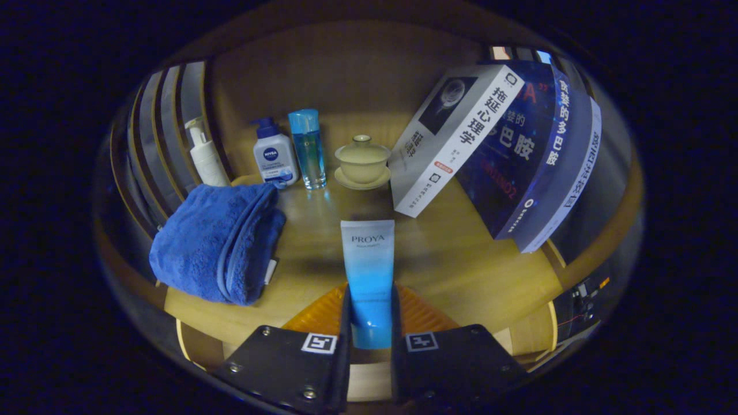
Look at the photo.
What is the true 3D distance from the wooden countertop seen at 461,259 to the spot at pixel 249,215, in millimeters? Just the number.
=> 231
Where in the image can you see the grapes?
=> No grapes visible.
